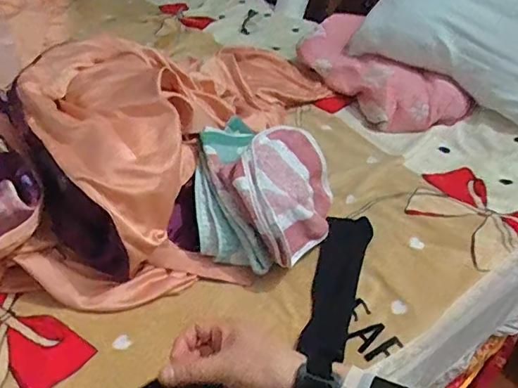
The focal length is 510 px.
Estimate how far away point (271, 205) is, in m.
0.739
